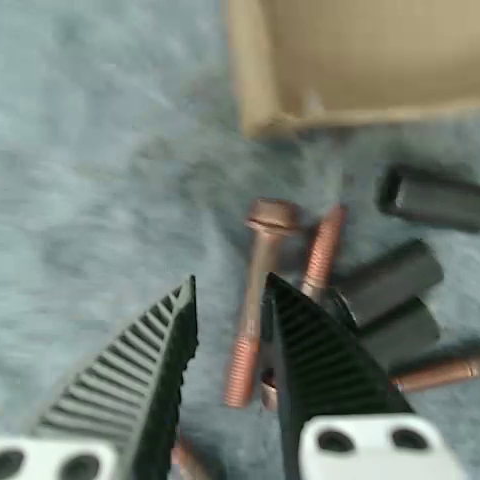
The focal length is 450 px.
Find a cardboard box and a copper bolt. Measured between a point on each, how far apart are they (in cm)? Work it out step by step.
Cardboard box: pixel (318, 62), depth ≈ 15.0 cm
Copper bolt: pixel (274, 217), depth ≈ 14.2 cm
Offset across the image ≈ 5.4 cm
Depth offset = 15.0 - 14.2 = 0.8 cm
Straight-line distance = sqrt(offset across the image^2 + depth offset^2) = sqrt(5.4^2 + 0.8^2) = 5.5 cm
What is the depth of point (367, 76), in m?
0.151
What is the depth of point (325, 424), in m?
0.076
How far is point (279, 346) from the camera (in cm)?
10.4
